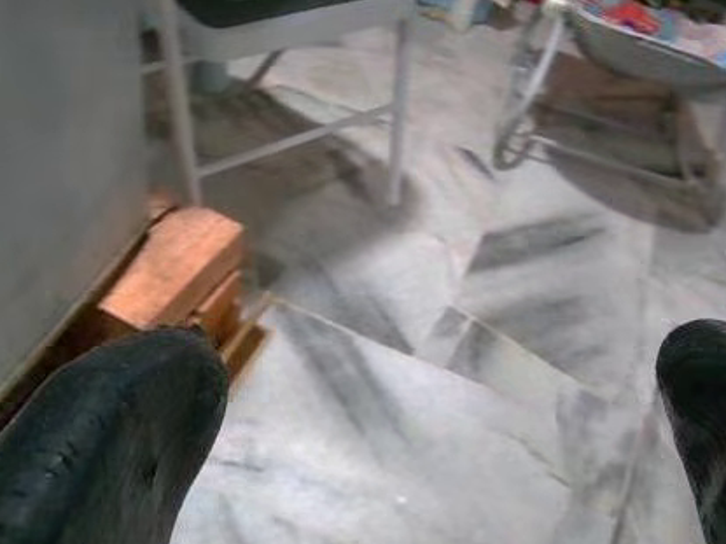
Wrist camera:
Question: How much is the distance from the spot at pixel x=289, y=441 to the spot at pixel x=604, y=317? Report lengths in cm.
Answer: Best guess: 59.3 centimeters.

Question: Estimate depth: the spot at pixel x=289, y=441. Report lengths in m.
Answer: It's 0.905 meters away.

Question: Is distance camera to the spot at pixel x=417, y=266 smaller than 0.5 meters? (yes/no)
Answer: no

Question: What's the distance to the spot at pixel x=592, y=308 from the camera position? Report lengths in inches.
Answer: The spot at pixel x=592, y=308 sits about 46.7 inches away.

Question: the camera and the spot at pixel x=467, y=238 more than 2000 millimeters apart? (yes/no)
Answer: no

